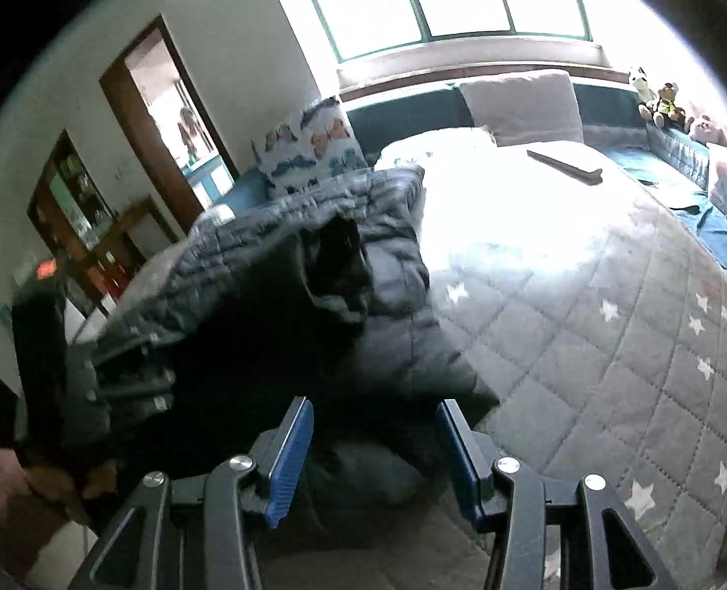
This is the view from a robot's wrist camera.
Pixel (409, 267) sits 26.3 cm from the camera.
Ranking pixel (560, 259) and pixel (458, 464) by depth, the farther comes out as pixel (560, 259).
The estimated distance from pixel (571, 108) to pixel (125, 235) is 370.8 cm.
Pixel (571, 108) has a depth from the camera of 108.9 cm.
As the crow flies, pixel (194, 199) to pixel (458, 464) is 294.1 cm.
